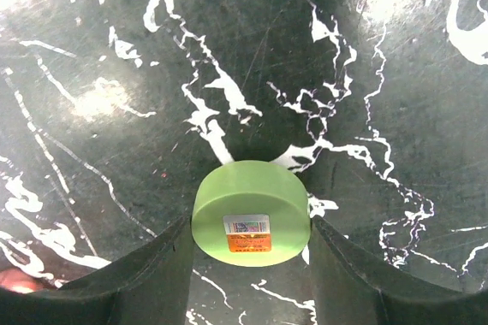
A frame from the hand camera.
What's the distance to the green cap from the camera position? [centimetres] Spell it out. Thirteen centimetres
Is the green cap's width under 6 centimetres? Yes
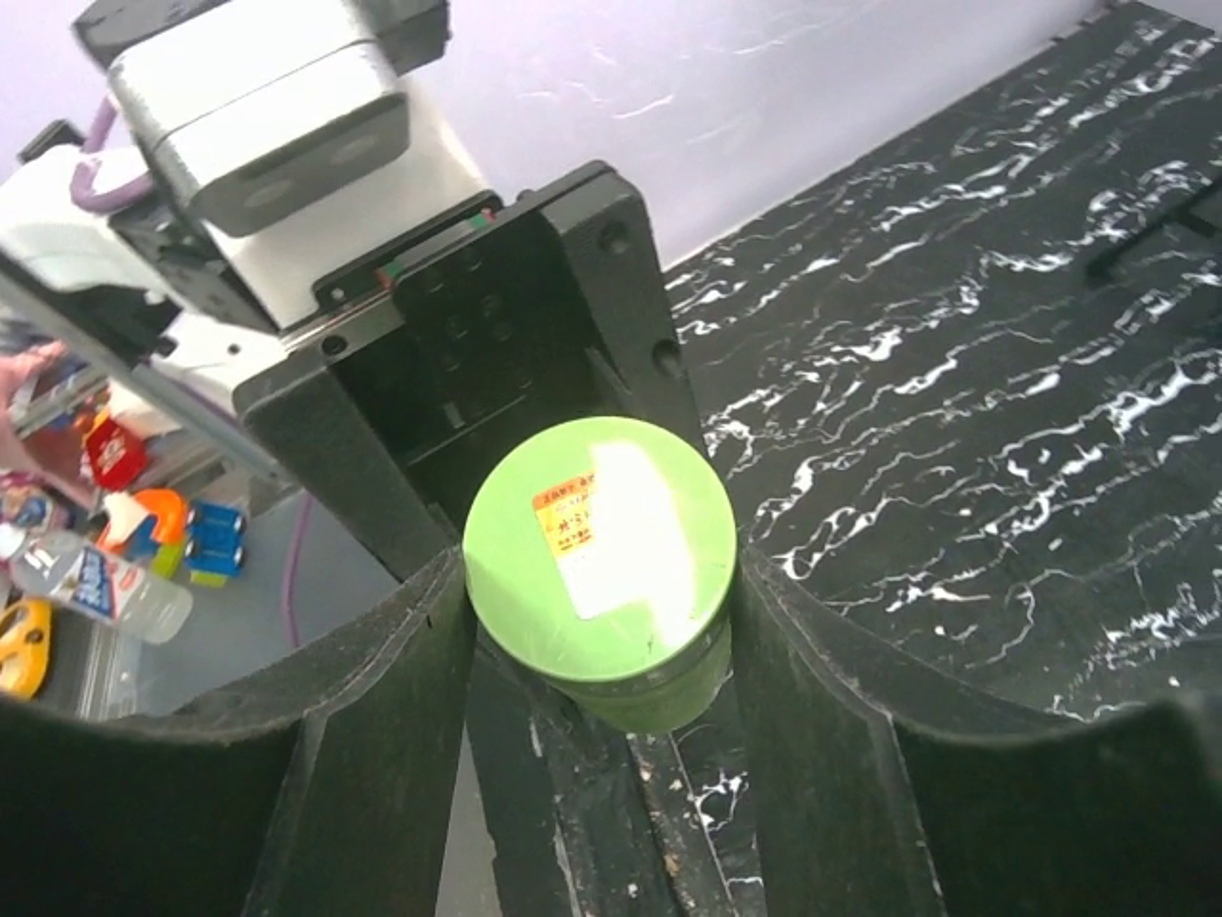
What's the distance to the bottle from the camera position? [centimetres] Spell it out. Seventy-two centimetres
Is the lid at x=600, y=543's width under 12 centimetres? Yes
